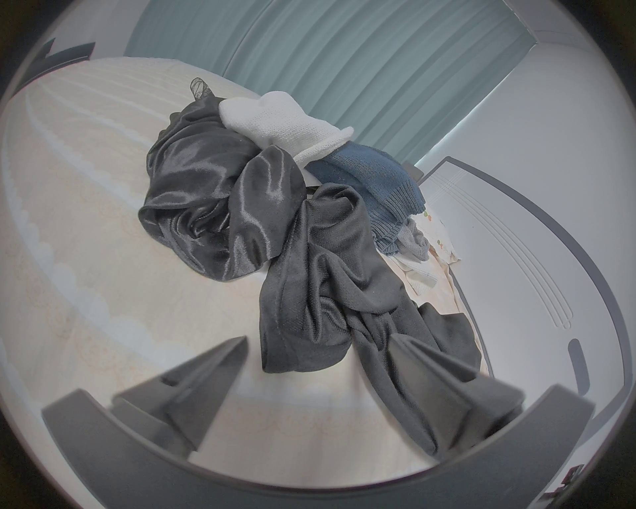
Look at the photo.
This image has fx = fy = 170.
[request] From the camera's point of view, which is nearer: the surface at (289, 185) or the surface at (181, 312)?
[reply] The surface at (181, 312)
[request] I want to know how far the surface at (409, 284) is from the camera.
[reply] 29.3 centimeters
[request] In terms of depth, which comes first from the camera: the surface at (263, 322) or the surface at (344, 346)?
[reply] The surface at (263, 322)
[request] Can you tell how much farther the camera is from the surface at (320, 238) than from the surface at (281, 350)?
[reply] 5.2 centimeters
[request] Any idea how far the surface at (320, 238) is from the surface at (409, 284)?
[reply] 23.7 centimeters
